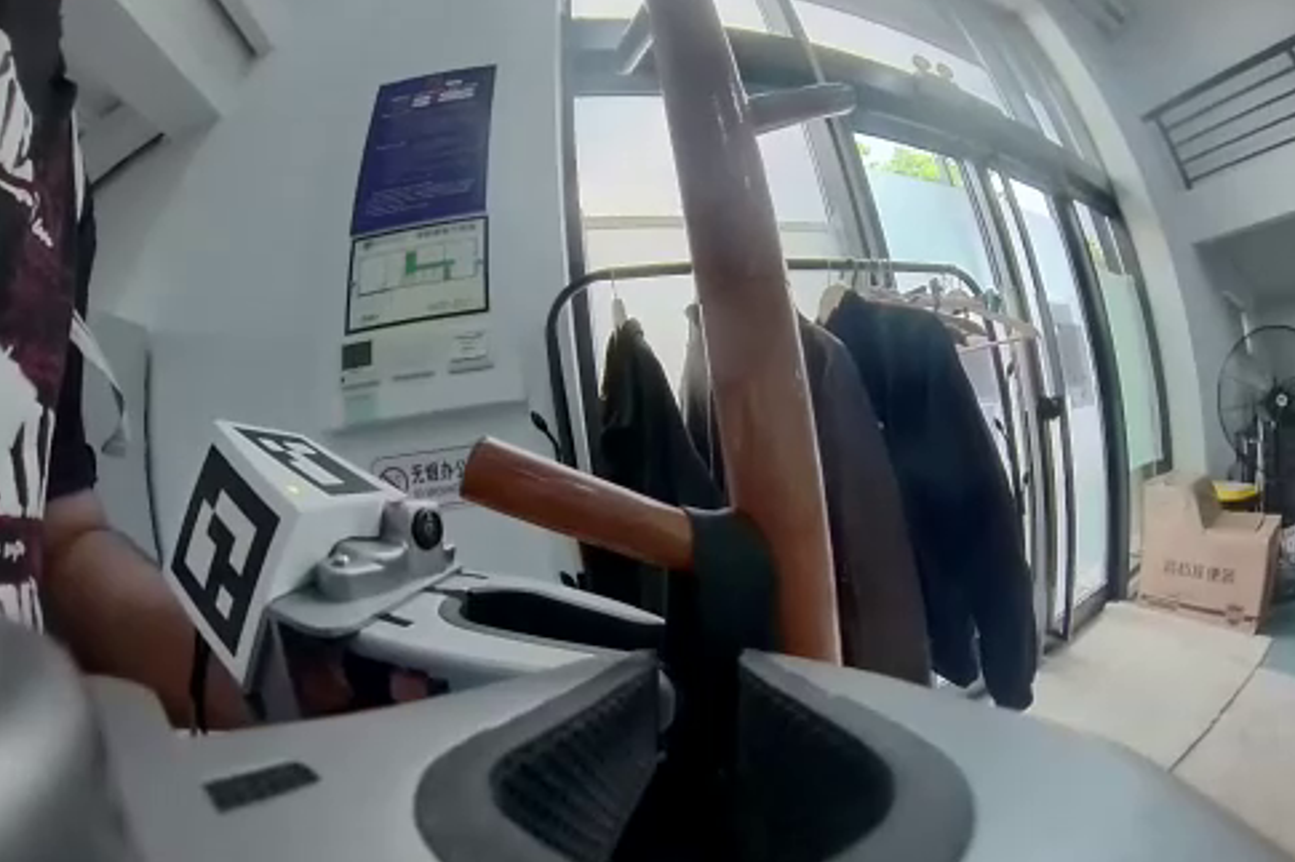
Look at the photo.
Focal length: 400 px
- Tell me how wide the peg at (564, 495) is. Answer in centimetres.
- 1.7 centimetres
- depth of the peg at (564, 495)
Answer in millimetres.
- 101 millimetres
